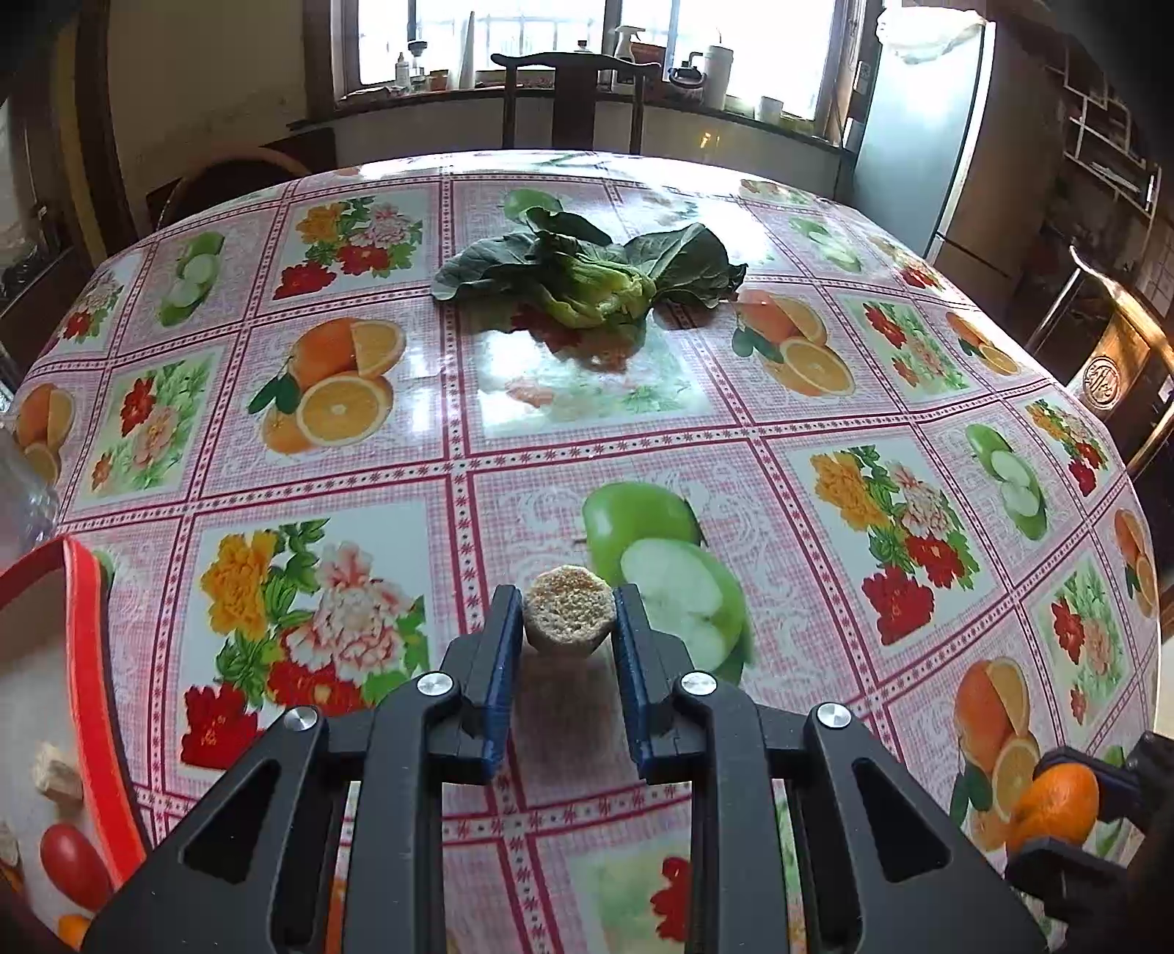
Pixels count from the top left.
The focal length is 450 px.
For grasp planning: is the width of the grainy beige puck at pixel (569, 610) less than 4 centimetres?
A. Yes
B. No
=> A
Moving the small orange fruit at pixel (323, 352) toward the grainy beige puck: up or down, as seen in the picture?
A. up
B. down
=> B
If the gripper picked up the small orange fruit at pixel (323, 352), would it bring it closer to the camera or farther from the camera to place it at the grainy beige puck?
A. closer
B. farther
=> A
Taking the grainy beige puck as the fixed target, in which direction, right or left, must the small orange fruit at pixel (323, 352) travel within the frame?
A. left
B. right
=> B
